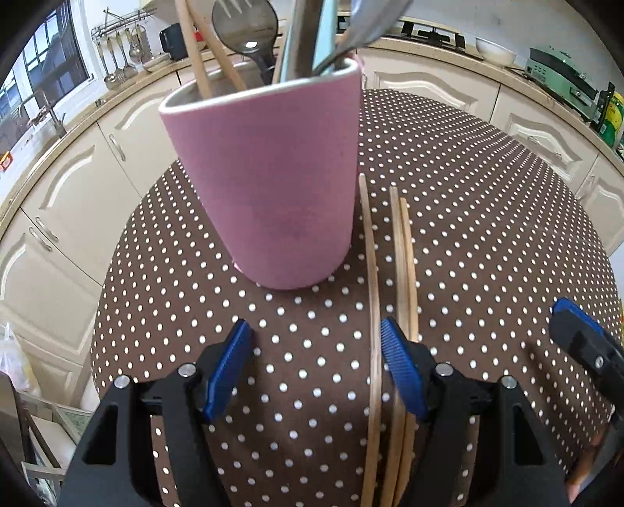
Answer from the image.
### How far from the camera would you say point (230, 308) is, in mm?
132

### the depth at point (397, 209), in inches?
6.4

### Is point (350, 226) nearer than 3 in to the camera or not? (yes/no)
No

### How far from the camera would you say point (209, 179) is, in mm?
75

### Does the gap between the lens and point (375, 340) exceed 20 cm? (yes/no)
No

